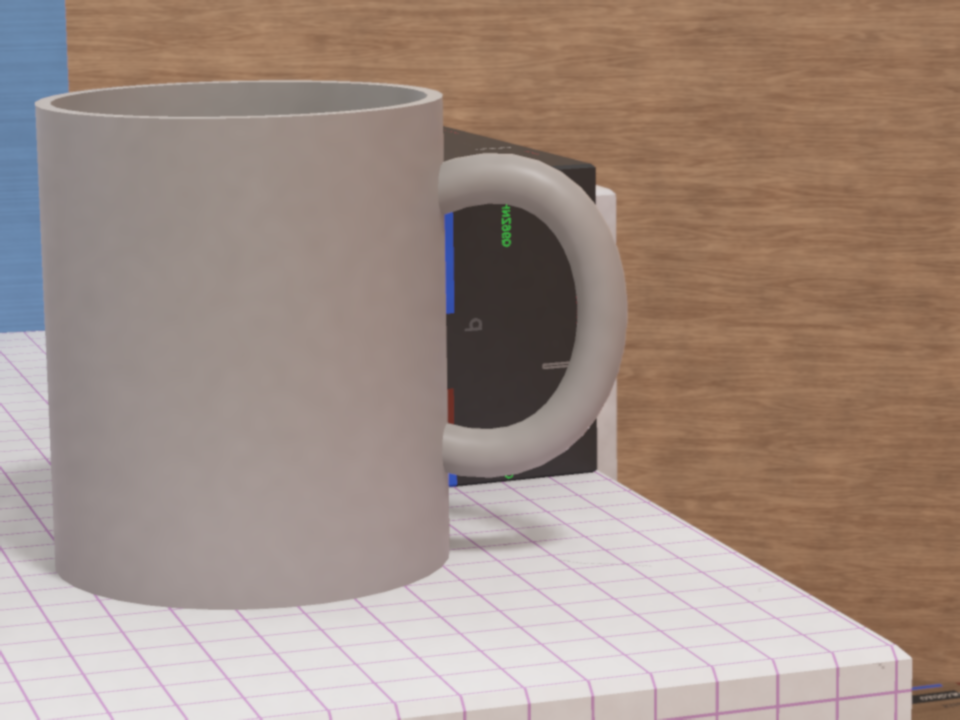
the mug at (277, 337) distance from lens (cm)	51
line length the surface at (200, 355) to the surface at (803, 259) (cm)	290
further back: the surface at (738, 258) or the surface at (200, 355)	surface at (738, 258)
the surface at (537, 646) range from camera (cm)	50
the surface at (45, 466) depth (from camera) (cm)	65
the surface at (803, 259) farther than the surface at (106, 125) by (cm)	286
the surface at (827, 513) z distance from camera (cm)	343
